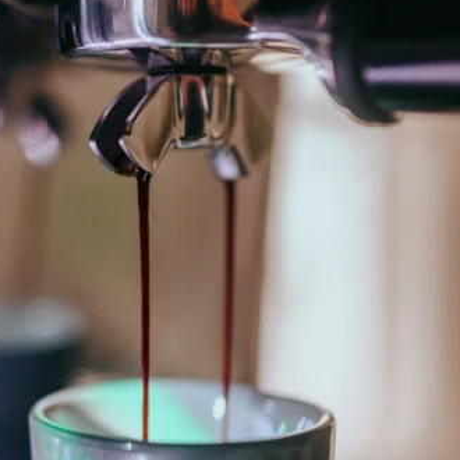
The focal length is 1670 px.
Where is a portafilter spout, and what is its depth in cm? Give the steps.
Location: (183, 120)
Edge pixels: (92, 130), (264, 115)
Apparent span = sqrt((264 - 92)^2 + (130 - 115)^2) = 173 px
Actual span ≈ 4.0 cm
Distance = focal length * actual span / apparent span = 1670 * 4.0 / 173 = 38.6 cm
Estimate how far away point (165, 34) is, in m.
0.36
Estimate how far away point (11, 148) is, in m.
0.52
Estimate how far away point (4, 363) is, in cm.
50.4
